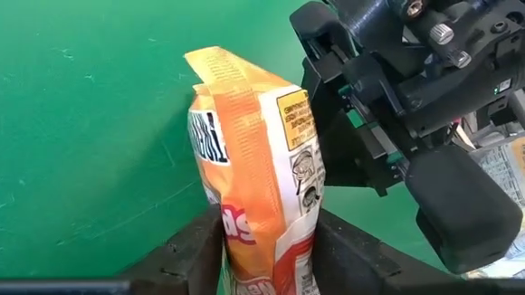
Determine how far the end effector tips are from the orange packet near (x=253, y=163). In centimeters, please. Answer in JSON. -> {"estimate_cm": 3.4}
